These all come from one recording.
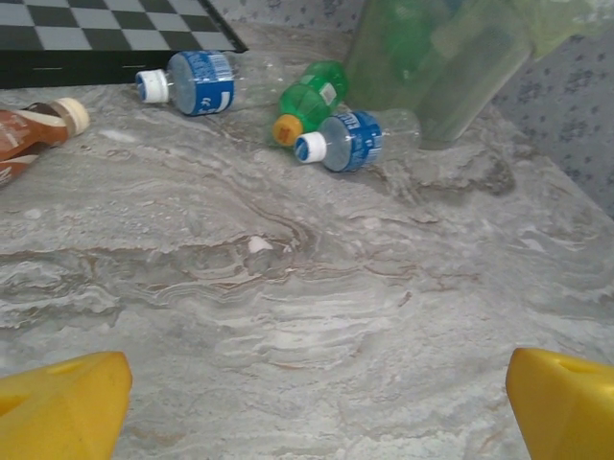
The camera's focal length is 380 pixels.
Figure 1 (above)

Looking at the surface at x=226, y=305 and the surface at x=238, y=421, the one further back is the surface at x=226, y=305.
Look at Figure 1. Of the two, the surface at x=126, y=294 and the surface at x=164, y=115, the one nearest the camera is the surface at x=126, y=294.
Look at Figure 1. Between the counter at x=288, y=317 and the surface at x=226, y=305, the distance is 51 mm.
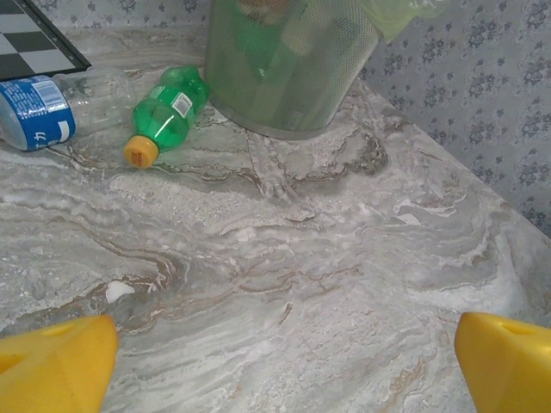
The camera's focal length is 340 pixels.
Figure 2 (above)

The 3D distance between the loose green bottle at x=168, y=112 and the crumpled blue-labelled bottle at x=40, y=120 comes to 116 mm.
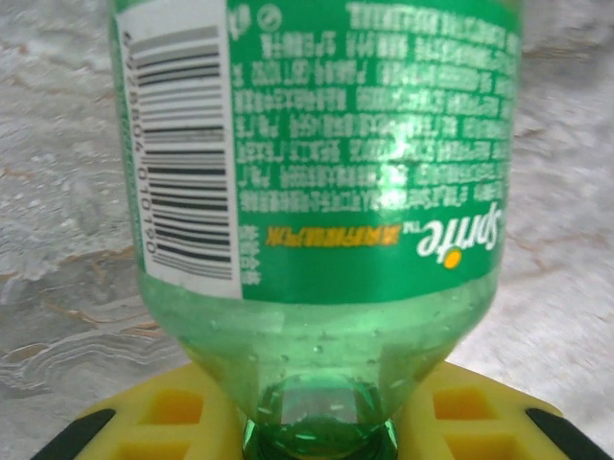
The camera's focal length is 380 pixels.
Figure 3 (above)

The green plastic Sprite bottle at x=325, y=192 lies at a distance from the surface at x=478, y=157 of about 27 mm.
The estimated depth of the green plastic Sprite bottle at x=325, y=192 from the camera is 52 mm.
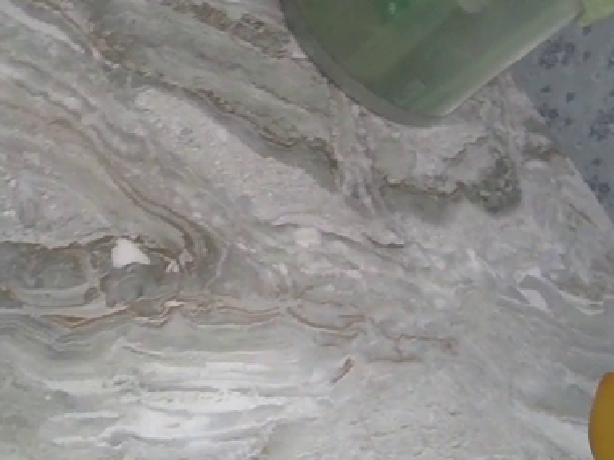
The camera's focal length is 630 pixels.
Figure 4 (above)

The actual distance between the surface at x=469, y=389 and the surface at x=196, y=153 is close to 247 mm.
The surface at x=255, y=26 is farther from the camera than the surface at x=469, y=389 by 73 mm.
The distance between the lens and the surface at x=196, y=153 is 412 mm.
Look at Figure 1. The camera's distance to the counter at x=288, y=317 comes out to 308 mm.
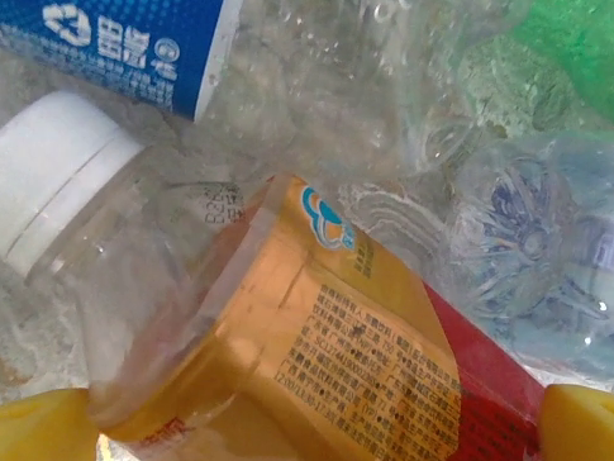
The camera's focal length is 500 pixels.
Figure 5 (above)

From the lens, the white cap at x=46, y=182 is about 74 mm away.
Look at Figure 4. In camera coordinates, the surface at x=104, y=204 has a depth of 352 mm.
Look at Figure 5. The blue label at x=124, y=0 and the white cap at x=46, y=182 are 29 mm apart.
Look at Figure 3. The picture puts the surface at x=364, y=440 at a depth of 62 mm.
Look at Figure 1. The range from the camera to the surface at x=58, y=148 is 336 mm.
